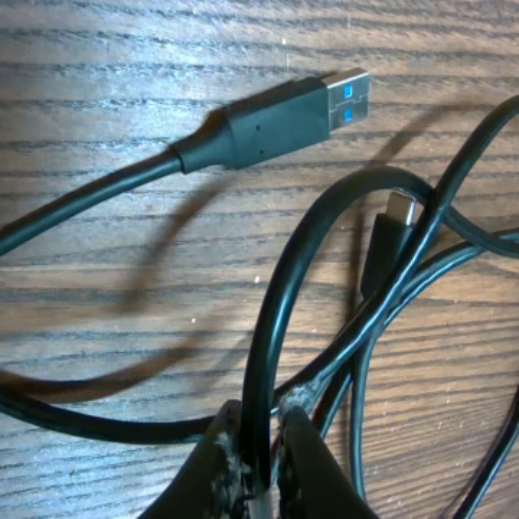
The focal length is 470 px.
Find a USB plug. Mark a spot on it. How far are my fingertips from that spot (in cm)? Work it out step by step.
Where the fingertips would meet: at (264, 426), depth ~ 9.5 cm
USB plug: at (278, 121), depth ~ 10.5 cm
Ahead = object depth - fingertip depth = 10.5 - 9.5 = 1.0 cm
Right of the fingertips ~ 0.3 cm
Down from the fingertips ~ -6.5 cm
Distance = sqrt(ahead**2 + right**2 + down**2) = sqrt(1.0**2 + 0.3**2 + (-6.5)**2) = 6.6 cm
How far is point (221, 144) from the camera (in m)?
0.10
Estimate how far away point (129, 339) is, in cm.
11.2
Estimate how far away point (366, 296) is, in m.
0.14
